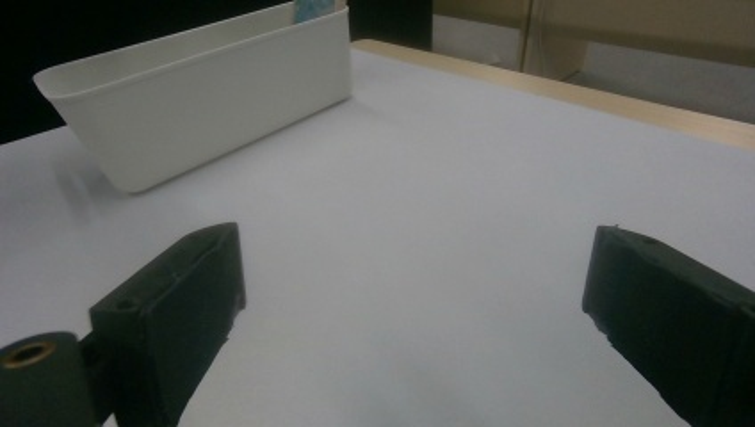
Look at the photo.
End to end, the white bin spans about 25.6 centimetres.
